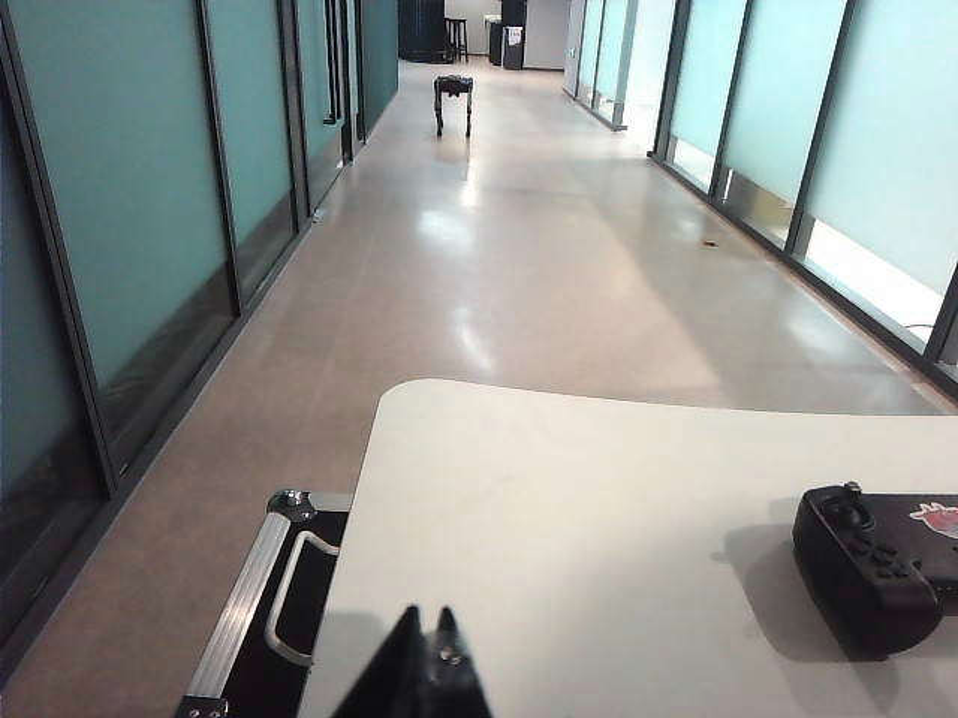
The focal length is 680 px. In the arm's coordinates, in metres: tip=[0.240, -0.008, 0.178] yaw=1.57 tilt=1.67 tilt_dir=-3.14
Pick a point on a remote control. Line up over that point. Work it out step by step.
Remote control: at (876, 566)
Where the gripper would land: below the picture
Offset right in the picture ~ 0.230 m
Offset up in the picture ~ 0.242 m
Picture right, in the arm's axes = (cos(yaw), sin(yaw)) = (cos(1.57), sin(1.57)) = (0.001, 1.000)
Picture up, in the arm's axes = (-sin(yaw), cos(yaw)) = (-1.000, 0.001)
Move = offset right * picture right + offset up * picture up = 0.230 * (0.001, 1.000) + 0.242 * (-1.000, 0.001) = (-0.242, 0.230) m
Goal = tip + move = (0.240, -0.008) + (-0.242, 0.230) = (-0.002, 0.222) m
Distance to move = sqrt((-0.242)**2 + 0.230**2) = 0.334 m
Lined up already (within 0.02 m)? 0.334 >= 0.02, so no
